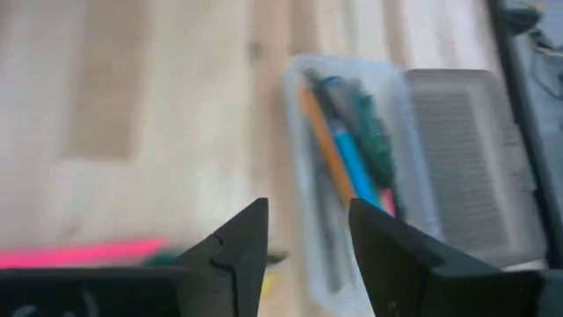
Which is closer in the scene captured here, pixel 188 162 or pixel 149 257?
pixel 149 257

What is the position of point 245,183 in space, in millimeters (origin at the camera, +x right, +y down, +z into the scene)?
(-31, 19, 241)

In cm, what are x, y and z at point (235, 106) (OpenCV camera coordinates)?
(-4.2, -4.7, 25.3)

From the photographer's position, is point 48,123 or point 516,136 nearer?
point 48,123

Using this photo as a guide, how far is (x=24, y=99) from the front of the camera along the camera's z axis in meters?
0.194

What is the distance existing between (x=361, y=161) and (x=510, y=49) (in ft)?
1.182

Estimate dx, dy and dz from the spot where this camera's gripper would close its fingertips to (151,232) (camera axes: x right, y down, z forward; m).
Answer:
(-0.105, 0.033, 0.096)

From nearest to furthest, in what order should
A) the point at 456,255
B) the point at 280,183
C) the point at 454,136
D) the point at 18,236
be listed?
the point at 456,255 < the point at 18,236 < the point at 280,183 < the point at 454,136

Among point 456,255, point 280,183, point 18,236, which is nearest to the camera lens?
point 456,255

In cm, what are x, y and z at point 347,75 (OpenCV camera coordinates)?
(6.8, -9.0, 30.2)

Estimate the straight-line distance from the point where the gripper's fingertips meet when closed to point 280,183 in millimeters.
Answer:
144

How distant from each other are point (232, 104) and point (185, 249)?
126mm

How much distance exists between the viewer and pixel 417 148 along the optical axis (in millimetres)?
292

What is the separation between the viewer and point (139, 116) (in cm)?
22.1

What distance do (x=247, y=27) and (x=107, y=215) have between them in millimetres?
205

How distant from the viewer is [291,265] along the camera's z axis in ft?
0.784

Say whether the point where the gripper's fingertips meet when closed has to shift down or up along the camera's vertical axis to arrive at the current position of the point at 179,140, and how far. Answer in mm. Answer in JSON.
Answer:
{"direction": "up", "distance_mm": 34}

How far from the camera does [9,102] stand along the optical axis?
0.191 meters

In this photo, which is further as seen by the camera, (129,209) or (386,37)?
(386,37)

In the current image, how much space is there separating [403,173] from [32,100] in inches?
12.47

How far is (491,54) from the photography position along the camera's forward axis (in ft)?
1.439

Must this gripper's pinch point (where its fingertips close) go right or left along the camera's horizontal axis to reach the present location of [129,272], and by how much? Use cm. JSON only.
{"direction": "left", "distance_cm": 3.0}

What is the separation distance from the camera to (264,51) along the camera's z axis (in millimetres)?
279

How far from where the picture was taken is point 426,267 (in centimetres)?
5.9

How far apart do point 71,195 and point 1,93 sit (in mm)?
82

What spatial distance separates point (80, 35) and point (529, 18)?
59.5cm

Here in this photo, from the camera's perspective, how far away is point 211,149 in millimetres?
236
